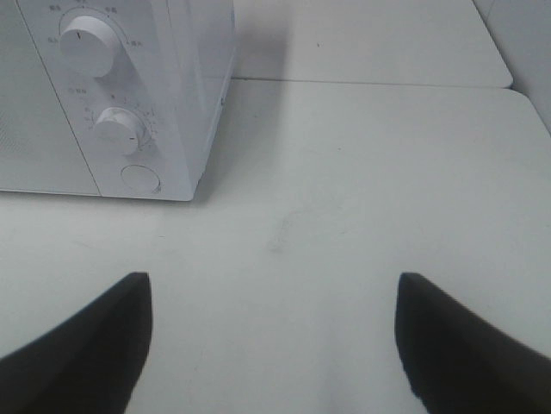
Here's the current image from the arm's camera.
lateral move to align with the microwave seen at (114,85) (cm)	11.9 left
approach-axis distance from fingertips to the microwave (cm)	24.0
